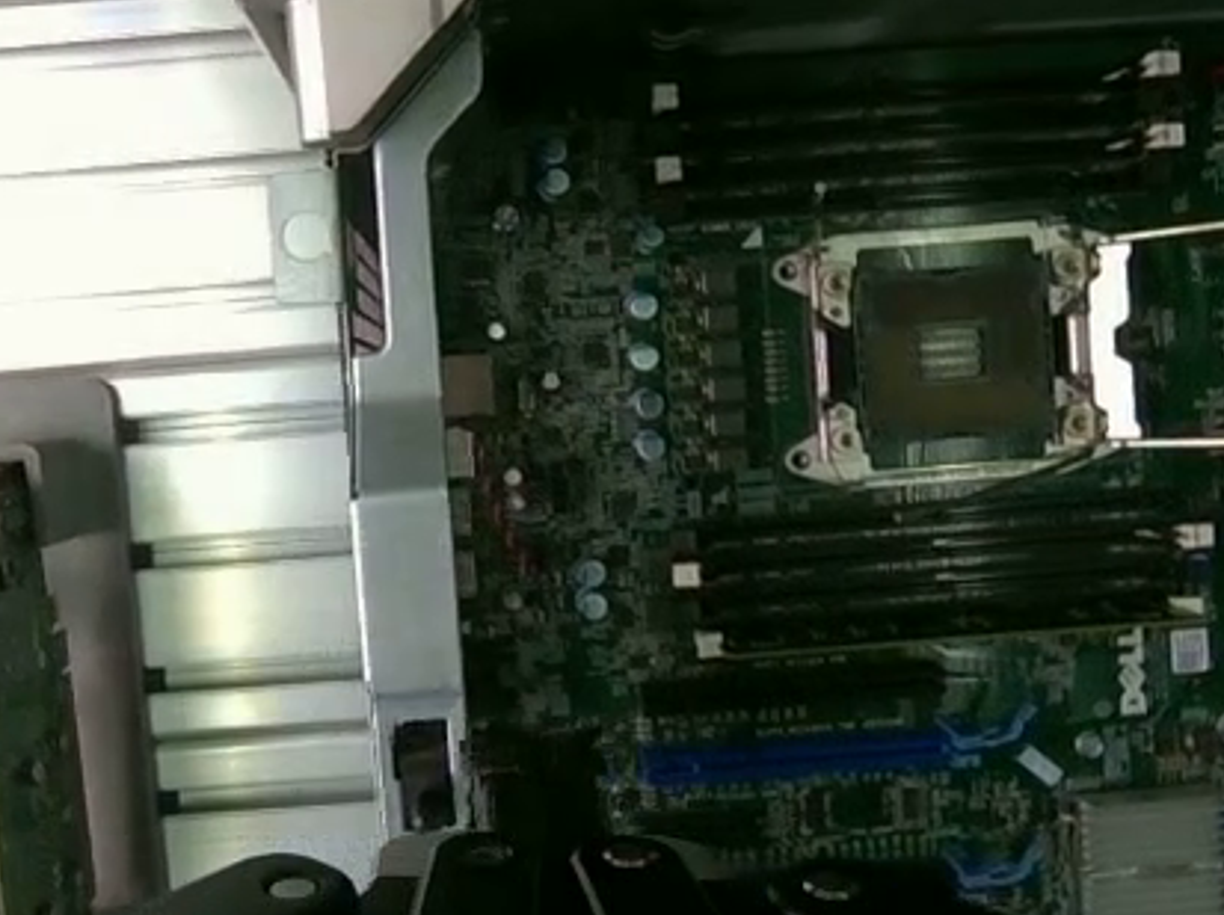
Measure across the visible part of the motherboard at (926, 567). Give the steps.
Physical span ≈ 24.1 cm
Endpoints: (926, 51), (926, 857)
Span in the image = 857 - 51 = 806 px
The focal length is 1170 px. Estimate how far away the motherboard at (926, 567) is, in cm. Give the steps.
Depth = focal length * physical span / span in the image = 1170 * 24.1 / 806 = 35.0 cm
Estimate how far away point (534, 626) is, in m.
0.349
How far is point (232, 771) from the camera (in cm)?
36.9
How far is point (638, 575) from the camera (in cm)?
34.7
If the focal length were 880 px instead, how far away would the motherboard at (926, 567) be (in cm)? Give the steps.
Depth = focal length * physical span / span in the image = 880 * 24.1 / 806 = 26.3 cm
